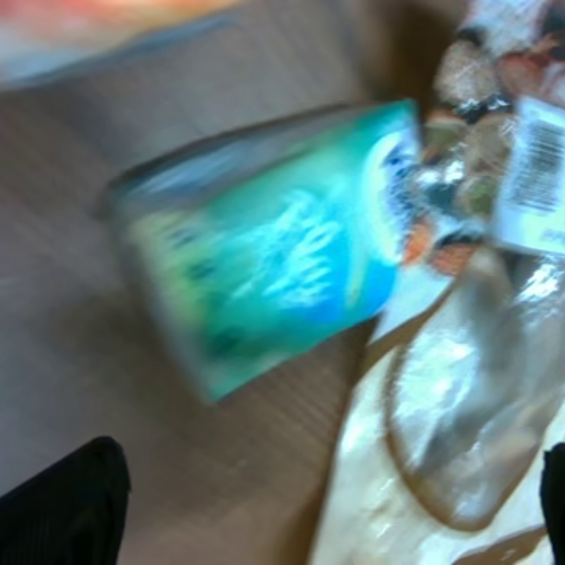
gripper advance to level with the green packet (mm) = 43
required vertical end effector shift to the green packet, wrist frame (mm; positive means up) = 35
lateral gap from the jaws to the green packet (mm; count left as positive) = 20
